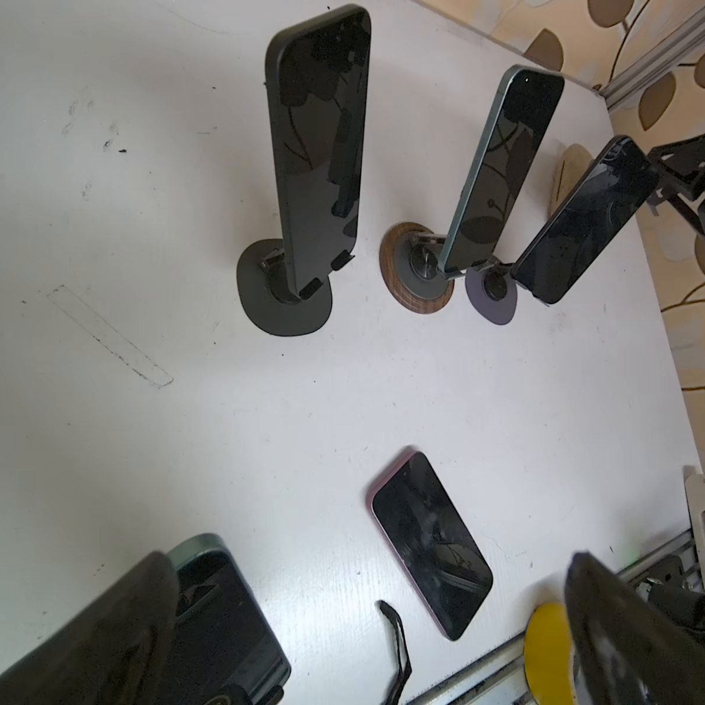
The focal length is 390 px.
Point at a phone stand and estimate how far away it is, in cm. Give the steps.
Location: (418, 285)
Opposite edges: (406, 222), (424, 313)
Size in pixels = √((424 − 406)² + (313 − 222)²) = 93 px
True size ≈ 9.2 cm
Depth = focal length × true size / size in pixels = 390 × 9.2 / 93 = 38.6 cm
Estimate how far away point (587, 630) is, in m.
0.086
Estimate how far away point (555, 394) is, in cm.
47.5
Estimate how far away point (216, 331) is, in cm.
29.8
